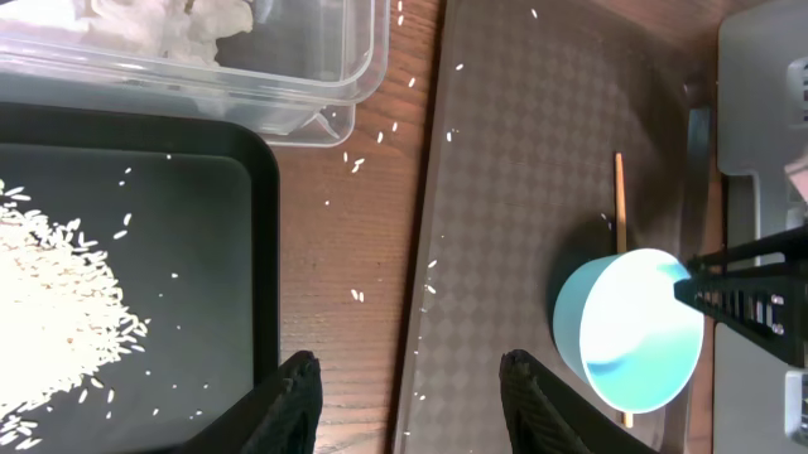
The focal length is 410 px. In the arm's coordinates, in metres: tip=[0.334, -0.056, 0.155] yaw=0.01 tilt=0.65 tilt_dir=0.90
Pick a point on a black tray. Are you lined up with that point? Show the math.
Black tray: pixel (197, 197)
Where the gripper would land if it went straight down: (285, 291)
Error right in the picture ≈ -0.047 m
Error up in the picture ≈ 0.052 m
Picture right, in the arm's axes = (cos(yaw), sin(yaw)) = (cos(0.01), sin(0.01)) = (1.000, 0.010)
Picture up, in the arm's axes = (-sin(yaw), cos(yaw)) = (-0.010, 1.000)
Move = error right × picture right + error up × picture up = -0.047 × (1.000, 0.010) + 0.052 × (-0.010, 1.000) = (-0.048, 0.052) m
Target = tip + move = (0.334, -0.056) + (-0.048, 0.052) = (0.286, -0.004) m
Length of the move = √((-0.048)² + 0.052²) = 0.071 m
Lined up (within 0.02 m)? 0.071 ≥ 0.02, so no
